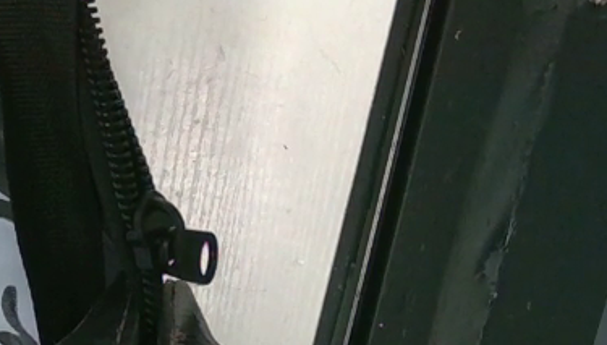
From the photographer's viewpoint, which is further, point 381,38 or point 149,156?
point 381,38

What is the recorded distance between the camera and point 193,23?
0.977 ft

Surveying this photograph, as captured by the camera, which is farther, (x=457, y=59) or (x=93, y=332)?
(x=457, y=59)

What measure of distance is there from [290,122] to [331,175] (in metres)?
0.032

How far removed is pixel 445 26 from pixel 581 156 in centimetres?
10.1

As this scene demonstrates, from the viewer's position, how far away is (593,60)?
0.377 meters

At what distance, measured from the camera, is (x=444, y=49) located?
34.7 centimetres

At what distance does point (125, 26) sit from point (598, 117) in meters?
0.242

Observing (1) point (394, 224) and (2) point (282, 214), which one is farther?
(1) point (394, 224)

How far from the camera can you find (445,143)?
1.161ft

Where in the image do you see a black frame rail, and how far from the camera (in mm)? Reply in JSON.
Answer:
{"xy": [500, 138], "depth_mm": 364}

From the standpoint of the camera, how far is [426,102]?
1.141 feet

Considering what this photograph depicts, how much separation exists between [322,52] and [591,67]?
0.143 m

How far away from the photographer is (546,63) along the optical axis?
0.368m

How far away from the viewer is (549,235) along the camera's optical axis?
15.05 inches

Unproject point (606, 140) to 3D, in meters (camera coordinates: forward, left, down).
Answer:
(0.387, -0.150, -0.016)

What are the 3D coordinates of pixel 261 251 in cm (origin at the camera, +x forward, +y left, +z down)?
(32.4, 2.0, 3.7)

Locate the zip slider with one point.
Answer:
[177, 243]

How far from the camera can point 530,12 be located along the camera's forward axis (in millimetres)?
360
